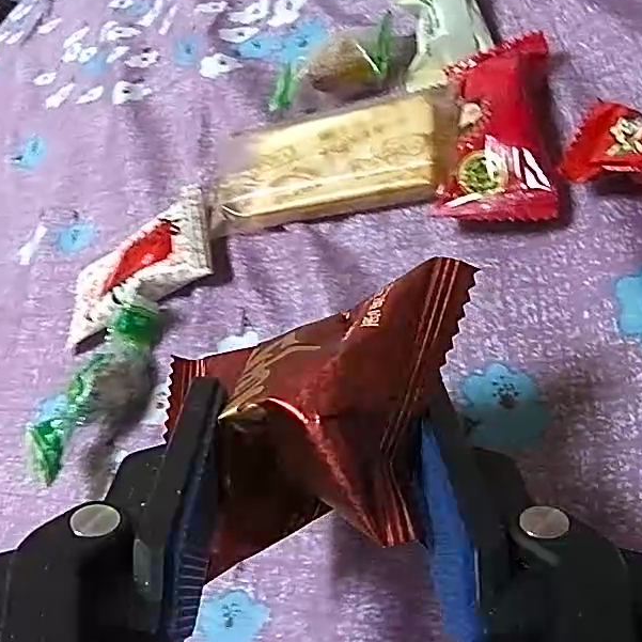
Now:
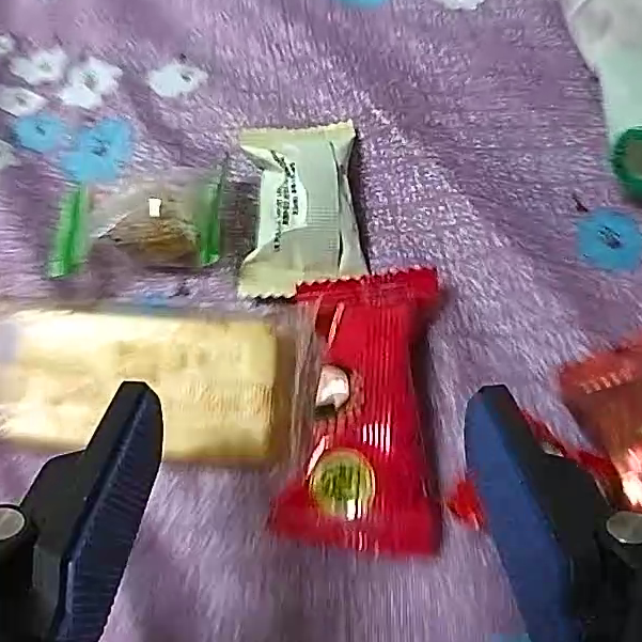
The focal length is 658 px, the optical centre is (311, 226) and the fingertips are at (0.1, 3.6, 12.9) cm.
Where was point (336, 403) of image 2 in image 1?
[472, 124]
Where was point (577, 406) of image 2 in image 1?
out of view
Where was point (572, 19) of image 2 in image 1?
out of view
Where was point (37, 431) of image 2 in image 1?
[266, 207]
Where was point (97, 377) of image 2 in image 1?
[305, 159]
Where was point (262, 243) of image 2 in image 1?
[419, 56]
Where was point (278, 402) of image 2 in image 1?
[438, 144]
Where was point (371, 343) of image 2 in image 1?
[495, 83]
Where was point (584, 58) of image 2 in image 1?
out of view
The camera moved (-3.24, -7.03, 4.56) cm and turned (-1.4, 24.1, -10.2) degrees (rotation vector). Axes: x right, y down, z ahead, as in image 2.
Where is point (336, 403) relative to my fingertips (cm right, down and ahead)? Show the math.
In image 1: (472, 124)
Lens distortion: small
With the camera's turn undone = (472, 124) rotated by (1.4, -24.1, 10.2) degrees = (209, 114)
Parallax in y = 114 - 403 = -289 px
Pixels from centre = 114 - 226 = -112 px
Depth = (focal length * move down - pixels from centre * move ahead) / parallax = (658 * (-7.03) - (-112) * 4.56) / (-289) = (-4625.74 - (-510.72)) / (-289) = -4115.02 / (-289) = 14.2 cm
Right of the camera: about 0.6 cm
Down from the camera: about 4.0 cm
Offset = (right, down, depth) - fingertips = (0.6, 4.0, 14.2) - (0.1, 3.6, 12.9) = (0.5, 0.4, 1.3) cm
Between the fingers? maybe
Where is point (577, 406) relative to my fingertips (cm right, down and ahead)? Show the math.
In image 1: out of view, so can't triangulate
Estimated depth: about 14.0 cm
Right of the camera: about 6.2 cm
Down from the camera: about 4.2 cm
Offset = (right, down, depth) - fingertips = (6.2, 4.2, 14.0) - (0.1, 3.6, 12.9) = (6.1, 0.6, 1.1) cm
Between the fingers? no
